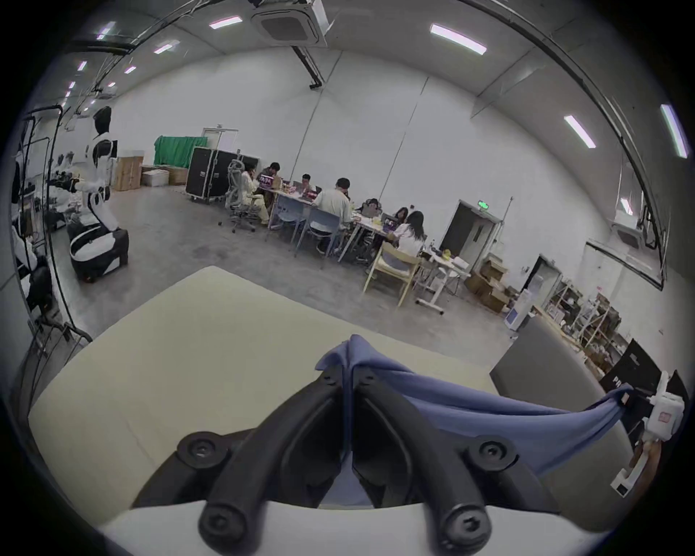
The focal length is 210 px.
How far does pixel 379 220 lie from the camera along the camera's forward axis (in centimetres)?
360.0

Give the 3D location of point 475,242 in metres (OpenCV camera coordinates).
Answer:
(4.121, -1.168, 5.740)

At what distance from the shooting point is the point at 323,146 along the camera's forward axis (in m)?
4.838

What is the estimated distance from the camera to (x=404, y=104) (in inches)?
161.12

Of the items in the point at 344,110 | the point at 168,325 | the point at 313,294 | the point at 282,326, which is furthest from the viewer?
the point at 344,110

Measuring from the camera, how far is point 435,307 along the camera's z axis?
298.1 centimetres

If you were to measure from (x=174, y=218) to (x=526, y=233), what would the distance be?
903.8 centimetres

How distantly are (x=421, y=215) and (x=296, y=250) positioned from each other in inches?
73.18

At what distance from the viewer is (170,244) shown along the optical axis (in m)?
1.986

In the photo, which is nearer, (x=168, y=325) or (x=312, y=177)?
(x=168, y=325)

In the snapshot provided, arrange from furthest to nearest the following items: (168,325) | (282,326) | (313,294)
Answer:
1. (313,294)
2. (282,326)
3. (168,325)

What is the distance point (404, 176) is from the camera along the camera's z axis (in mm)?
4907

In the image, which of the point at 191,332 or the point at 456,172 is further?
the point at 456,172

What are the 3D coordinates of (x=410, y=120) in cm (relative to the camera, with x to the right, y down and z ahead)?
(166.9, -422.2, 426.5)

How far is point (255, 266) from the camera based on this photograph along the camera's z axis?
228.9cm

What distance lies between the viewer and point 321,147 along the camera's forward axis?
15.946 ft

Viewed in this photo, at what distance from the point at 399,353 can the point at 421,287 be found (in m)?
2.984

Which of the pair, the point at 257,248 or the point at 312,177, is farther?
the point at 312,177

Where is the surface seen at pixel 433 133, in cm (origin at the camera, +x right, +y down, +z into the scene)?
(230.9, -391.7, 430.2)

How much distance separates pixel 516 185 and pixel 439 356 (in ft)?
21.121

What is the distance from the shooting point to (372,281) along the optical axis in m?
3.219

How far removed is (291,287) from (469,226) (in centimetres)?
591.3

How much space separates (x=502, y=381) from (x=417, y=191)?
5117 millimetres
